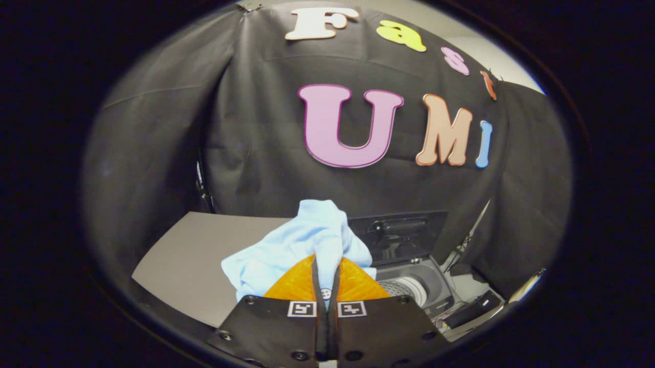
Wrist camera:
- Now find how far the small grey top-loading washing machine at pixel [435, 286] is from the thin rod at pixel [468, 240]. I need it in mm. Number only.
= 1022
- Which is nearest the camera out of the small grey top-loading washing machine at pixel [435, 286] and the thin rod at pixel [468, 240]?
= small grey top-loading washing machine
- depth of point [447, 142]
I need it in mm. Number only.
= 514
